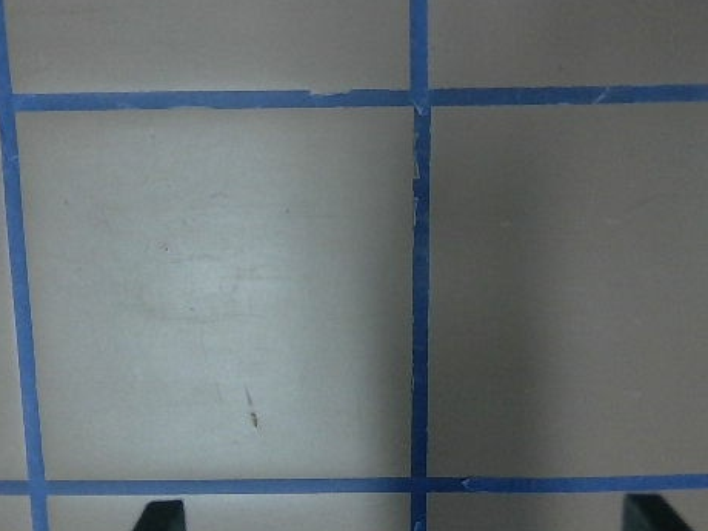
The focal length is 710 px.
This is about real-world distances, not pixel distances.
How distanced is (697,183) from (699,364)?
0.366ft

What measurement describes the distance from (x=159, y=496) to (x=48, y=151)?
22.5 centimetres

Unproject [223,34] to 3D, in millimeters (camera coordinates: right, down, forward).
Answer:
(-74, -131, 402)

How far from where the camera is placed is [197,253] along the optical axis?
16.79 inches

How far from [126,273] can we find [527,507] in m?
0.292

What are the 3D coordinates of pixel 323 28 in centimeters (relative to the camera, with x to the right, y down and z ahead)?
(-1.7, -13.5, 40.2)

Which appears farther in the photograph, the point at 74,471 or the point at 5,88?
the point at 74,471

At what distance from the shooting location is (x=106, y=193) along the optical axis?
0.419 m

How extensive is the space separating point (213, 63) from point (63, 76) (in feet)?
0.283

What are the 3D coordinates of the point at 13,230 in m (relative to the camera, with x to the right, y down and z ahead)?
(-0.203, -0.021, 0.422)

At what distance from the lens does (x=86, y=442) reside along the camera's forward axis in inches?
17.70

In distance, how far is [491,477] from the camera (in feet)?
1.497

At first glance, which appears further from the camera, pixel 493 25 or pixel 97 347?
pixel 97 347

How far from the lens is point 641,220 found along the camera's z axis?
16.73 inches

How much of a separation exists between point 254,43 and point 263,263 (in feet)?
0.420

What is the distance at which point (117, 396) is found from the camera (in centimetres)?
44.4

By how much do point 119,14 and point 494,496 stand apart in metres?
0.370

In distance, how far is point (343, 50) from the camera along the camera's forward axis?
15.91 inches

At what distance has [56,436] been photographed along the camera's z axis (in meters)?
0.448

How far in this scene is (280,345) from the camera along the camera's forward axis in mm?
438
